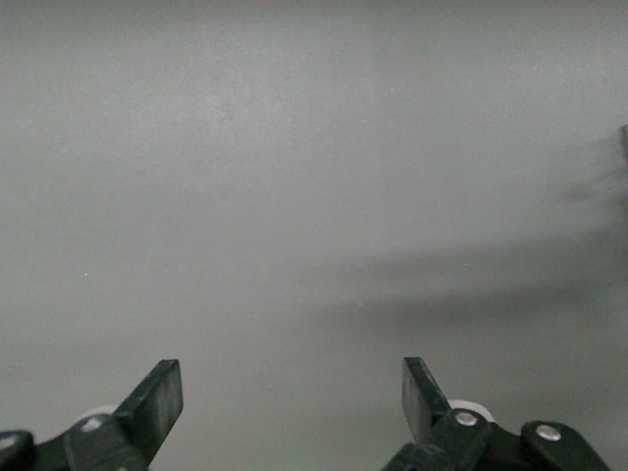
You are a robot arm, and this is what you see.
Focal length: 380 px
Input: So how far away from us is the spot at pixel (265, 157) in this picture?
Output: 19.9 inches
Input: Length of the straight line joining the spot at pixel (140, 306) and the spot at pixel (485, 318)?
Output: 19.6 inches
Input: Now determine: the spot at pixel (363, 118) or the spot at pixel (217, 437), which is farther from the camera?
Output: the spot at pixel (217, 437)
Input: how far is the spot at pixel (217, 437) from the spot at pixel (268, 415) in real life
Output: 3.5 inches
Input: How far back from the lens is the spot at pixel (140, 306)?
Output: 21.5 inches
